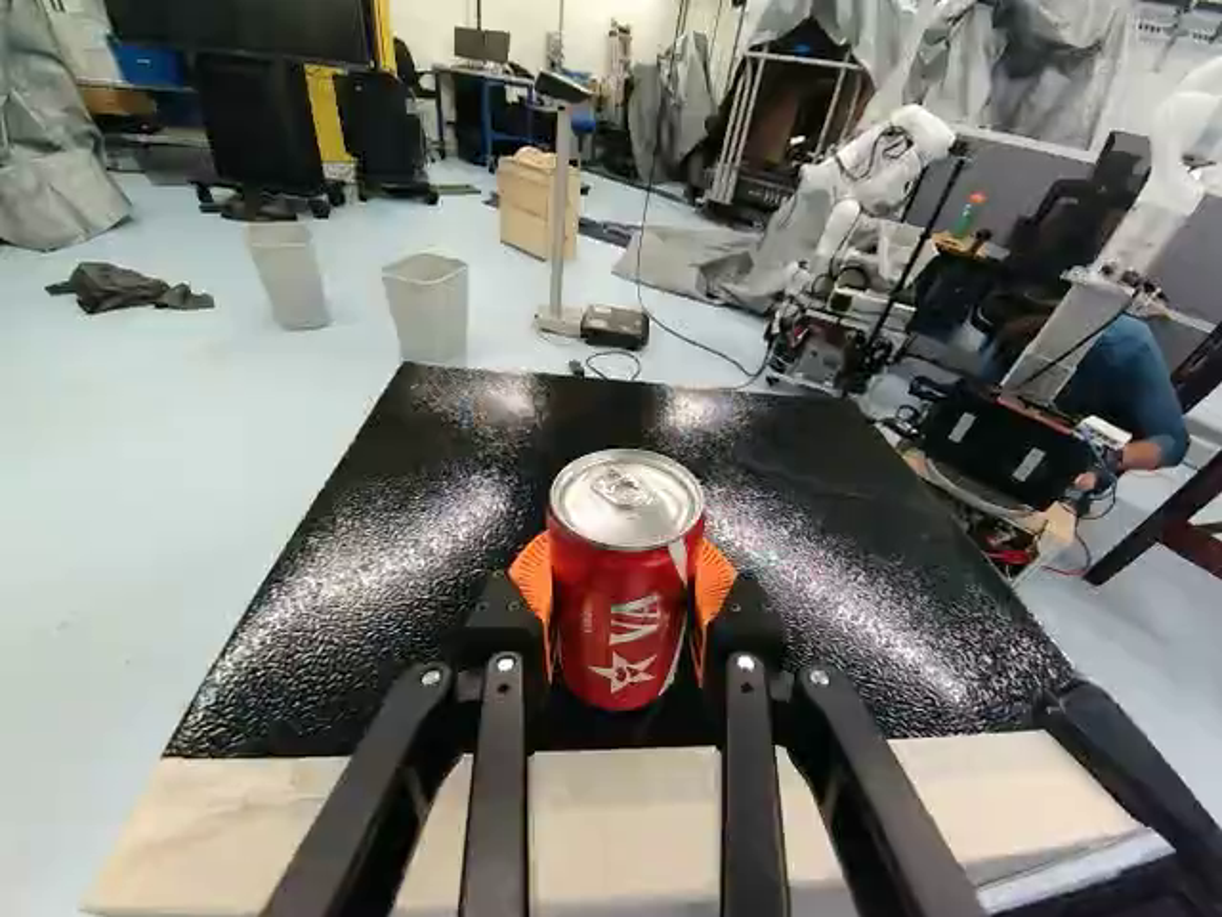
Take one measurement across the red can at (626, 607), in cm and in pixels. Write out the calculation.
Actual size ~ 11.4 cm
Endpoints: (626, 449), (626, 709)
Size in pixels = 709 - 449 = 260 px
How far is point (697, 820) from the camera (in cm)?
18.7
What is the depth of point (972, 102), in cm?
264.3
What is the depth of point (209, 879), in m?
0.153
